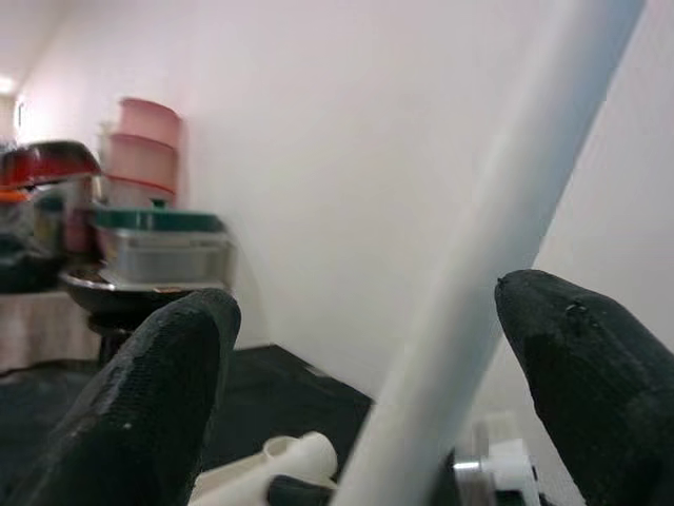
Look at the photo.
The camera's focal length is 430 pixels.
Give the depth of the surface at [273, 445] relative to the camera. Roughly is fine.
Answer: 53 cm
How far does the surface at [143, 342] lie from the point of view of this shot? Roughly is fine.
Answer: 7 cm
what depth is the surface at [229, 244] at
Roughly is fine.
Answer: 114 cm
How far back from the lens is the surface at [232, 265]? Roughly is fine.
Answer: 115 cm
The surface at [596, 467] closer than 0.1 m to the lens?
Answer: yes
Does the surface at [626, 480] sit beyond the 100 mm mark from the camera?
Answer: no
